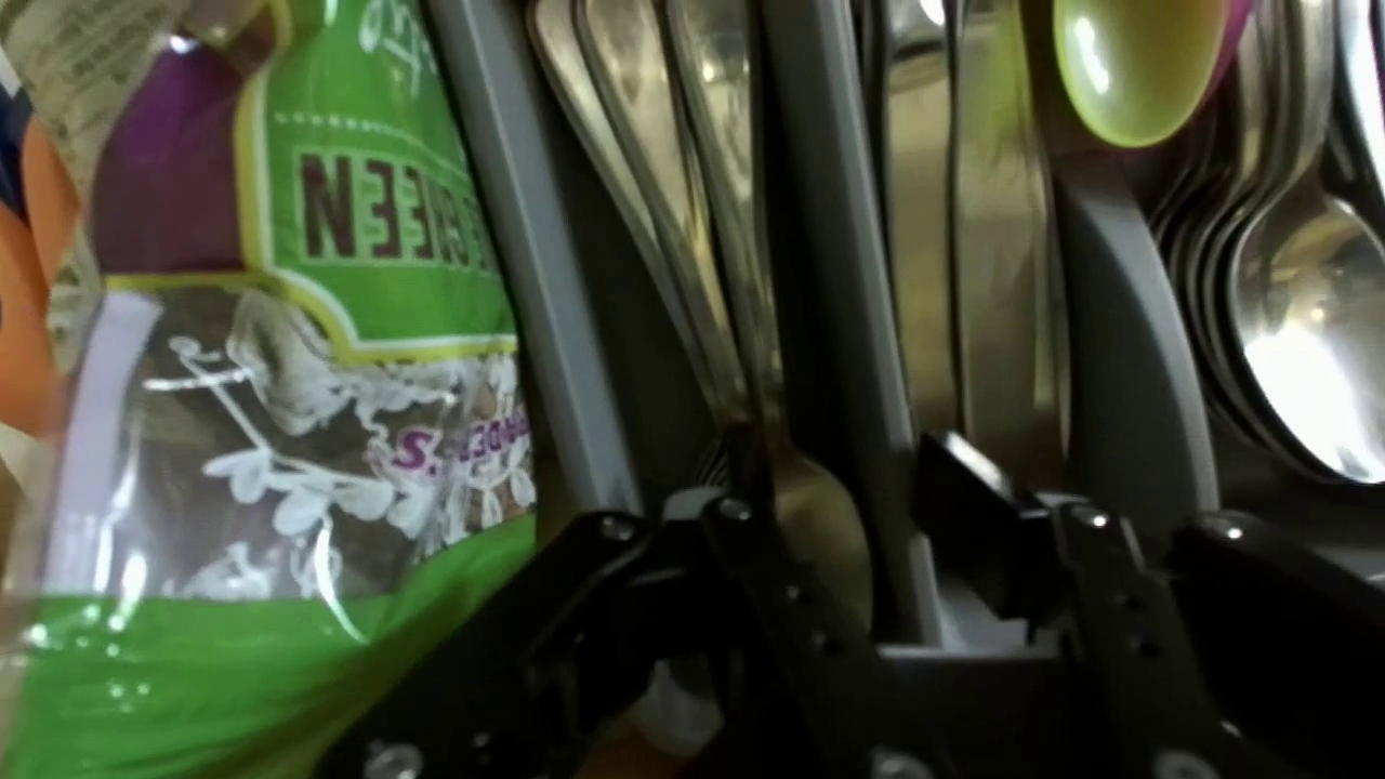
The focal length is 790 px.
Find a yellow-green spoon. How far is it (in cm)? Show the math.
Pixel: (1136, 69)
Opposite edges: (1059, 74), (1224, 74)
Size in pixels = 1224 - 1059 = 165 px
Real size ~ 3.2 cm
Distance from the camera = focal length * real size / size in pixels = 790 * 3.2 / 165 = 15.3 cm
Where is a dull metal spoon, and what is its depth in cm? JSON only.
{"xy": [828, 519], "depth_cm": 18.3}
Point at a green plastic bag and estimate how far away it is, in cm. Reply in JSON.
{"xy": [379, 238], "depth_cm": 10.7}
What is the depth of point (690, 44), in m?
0.17
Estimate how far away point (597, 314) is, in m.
0.19
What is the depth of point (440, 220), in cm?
12.1
